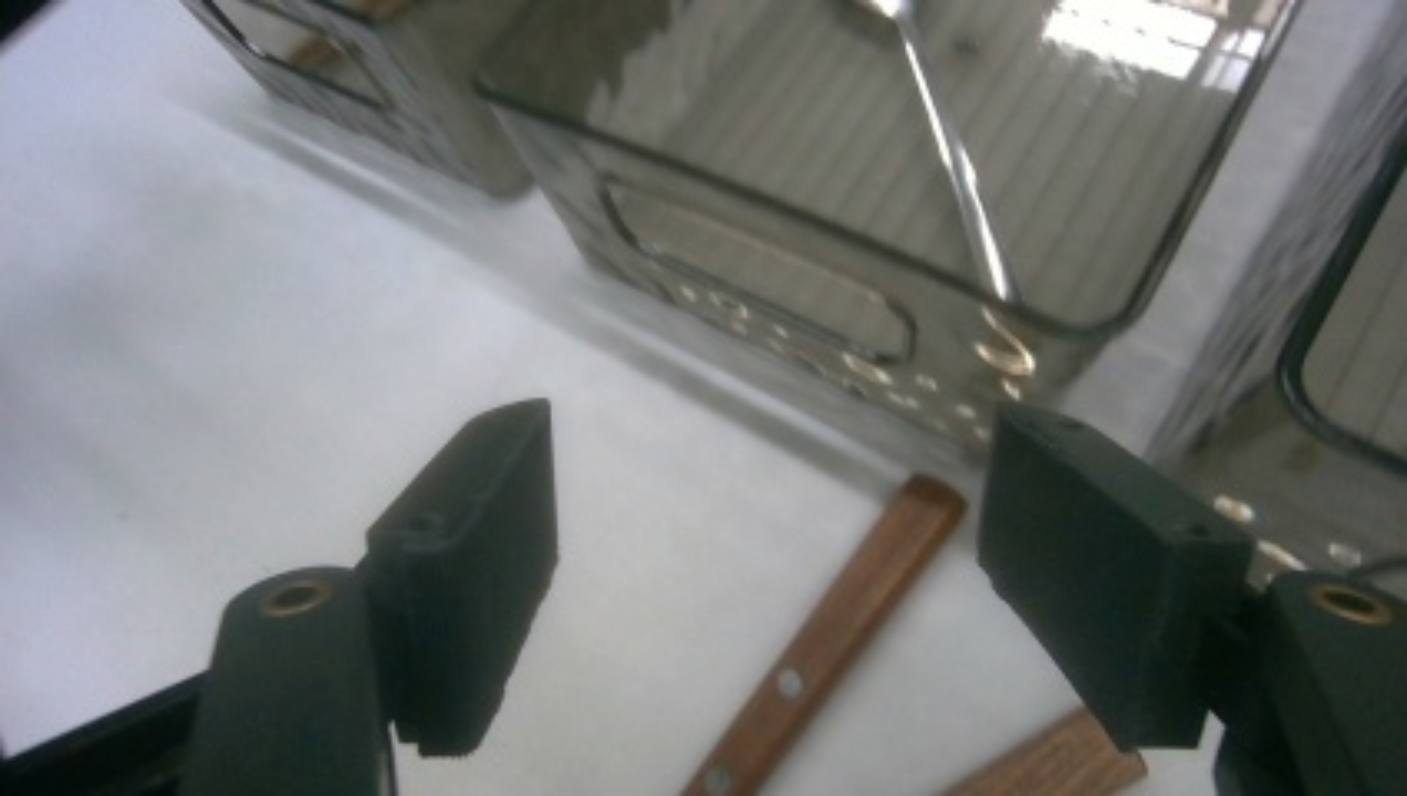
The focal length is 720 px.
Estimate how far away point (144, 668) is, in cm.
21.1
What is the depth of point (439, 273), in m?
0.248
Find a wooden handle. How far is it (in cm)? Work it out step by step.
Position in the image: (910, 532)
Endpoints: (801, 627), (848, 663)
Span in pixels = √((848 - 801)² + (663 - 627)²) = 59 px
Real span ≈ 1.3 cm
Distance from the camera = focal length × real span / span in pixels = 720 × 1.3 / 59 = 15.9 cm
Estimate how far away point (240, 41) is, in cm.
26.2
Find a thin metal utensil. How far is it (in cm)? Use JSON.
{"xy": [930, 97], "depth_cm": 23.6}
